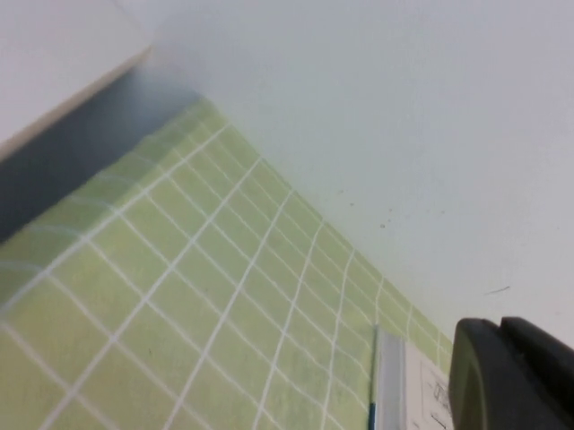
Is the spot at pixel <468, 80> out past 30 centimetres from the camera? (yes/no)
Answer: Yes
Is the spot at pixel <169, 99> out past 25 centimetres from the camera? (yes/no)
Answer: Yes
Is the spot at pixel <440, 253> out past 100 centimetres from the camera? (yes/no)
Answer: No
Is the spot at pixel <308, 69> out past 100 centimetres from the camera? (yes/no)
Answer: No
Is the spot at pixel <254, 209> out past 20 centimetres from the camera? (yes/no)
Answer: Yes
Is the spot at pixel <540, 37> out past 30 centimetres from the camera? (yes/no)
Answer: Yes
